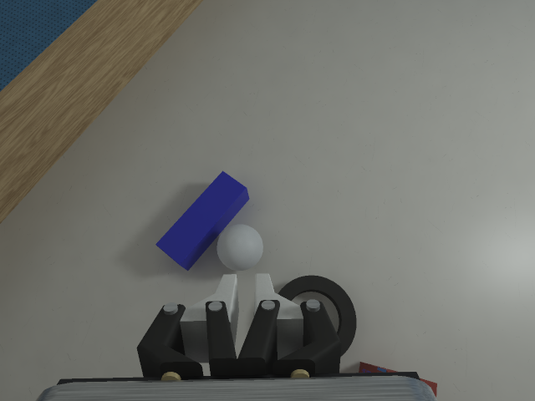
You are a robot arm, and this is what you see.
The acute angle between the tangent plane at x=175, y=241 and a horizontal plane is 0 degrees.
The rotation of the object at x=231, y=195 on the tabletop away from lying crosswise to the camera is 52 degrees.
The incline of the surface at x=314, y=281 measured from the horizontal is 0 degrees.
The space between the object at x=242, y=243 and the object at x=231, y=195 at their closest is 0.6 in.
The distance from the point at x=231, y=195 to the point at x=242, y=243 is 3.3 in.
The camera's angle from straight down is 23 degrees.
